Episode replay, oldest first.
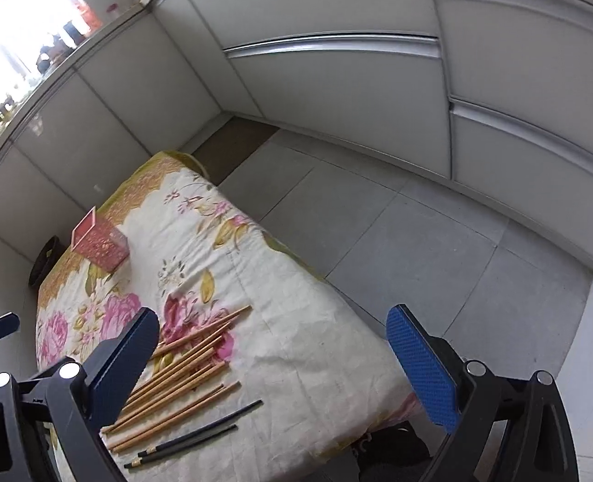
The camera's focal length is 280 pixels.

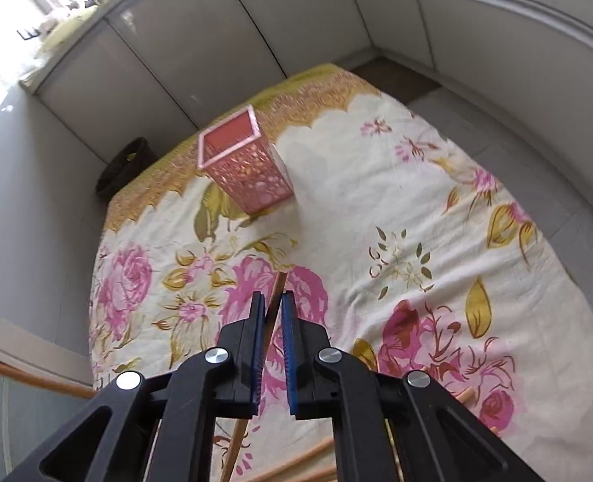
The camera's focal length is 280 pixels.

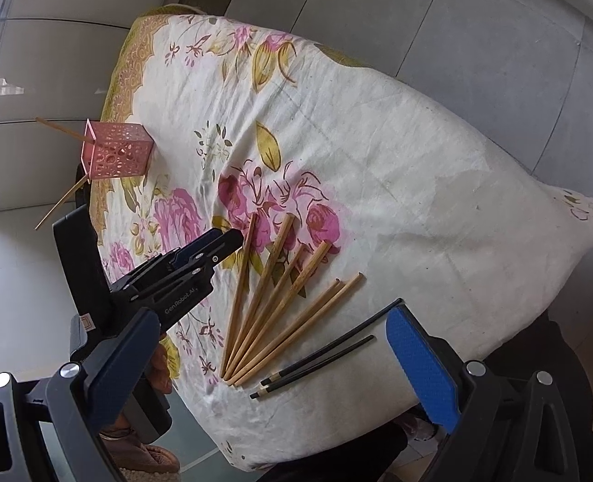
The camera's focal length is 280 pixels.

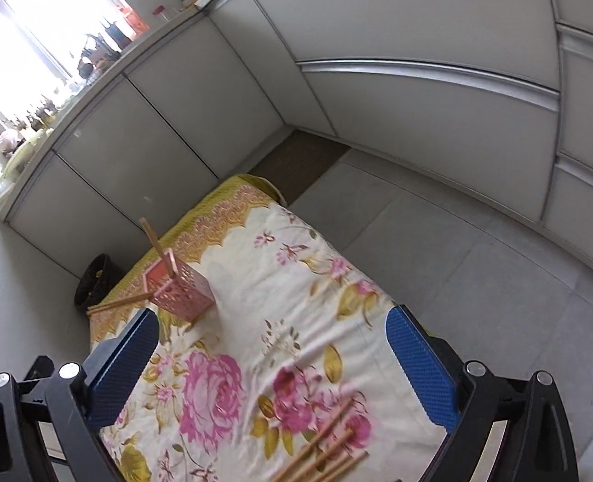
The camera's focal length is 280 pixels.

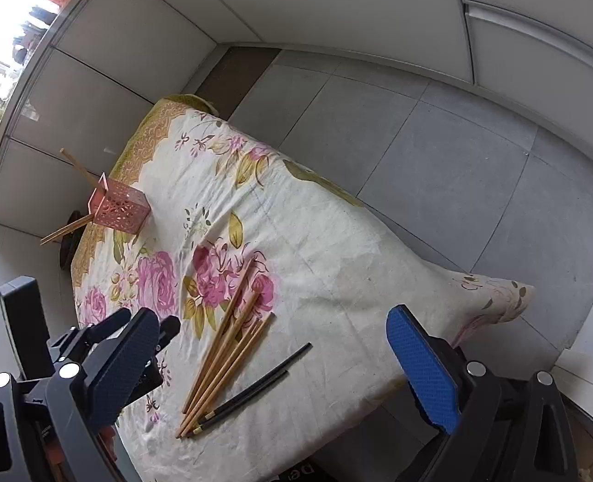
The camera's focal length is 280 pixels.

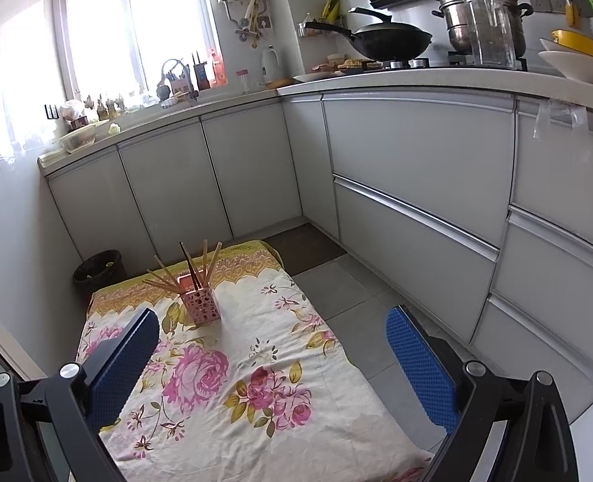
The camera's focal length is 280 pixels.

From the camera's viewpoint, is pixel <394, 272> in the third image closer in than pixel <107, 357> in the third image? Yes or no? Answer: No.
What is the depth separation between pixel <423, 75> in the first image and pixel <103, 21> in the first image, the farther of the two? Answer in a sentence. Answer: Subtracting the depth of pixel <423, 75> in the first image from that of pixel <103, 21> in the first image gives 56.7 cm.
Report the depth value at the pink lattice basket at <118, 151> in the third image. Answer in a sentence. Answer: The pink lattice basket at <118, 151> in the third image lies at roughly 34.9 cm from the camera.
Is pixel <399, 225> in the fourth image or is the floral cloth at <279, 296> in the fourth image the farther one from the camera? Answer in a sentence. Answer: Of the pair pixel <399, 225> in the fourth image and the floral cloth at <279, 296> in the fourth image, the one farther out is pixel <399, 225> in the fourth image.
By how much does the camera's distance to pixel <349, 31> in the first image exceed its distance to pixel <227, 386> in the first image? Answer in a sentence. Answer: Relative to the camera, pixel <349, 31> in the first image is deeper than pixel <227, 386> in the first image by 15.7 cm.
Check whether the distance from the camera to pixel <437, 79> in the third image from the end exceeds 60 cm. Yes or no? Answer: No.
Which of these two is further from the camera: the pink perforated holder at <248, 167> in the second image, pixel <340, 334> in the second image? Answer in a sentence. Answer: Depth comparison of the pink perforated holder at <248, 167> in the second image and pixel <340, 334> in the second image: the farther is the pink perforated holder at <248, 167> in the second image.
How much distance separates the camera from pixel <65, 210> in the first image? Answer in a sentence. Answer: The depth of pixel <65, 210> in the first image is 96.1 cm.
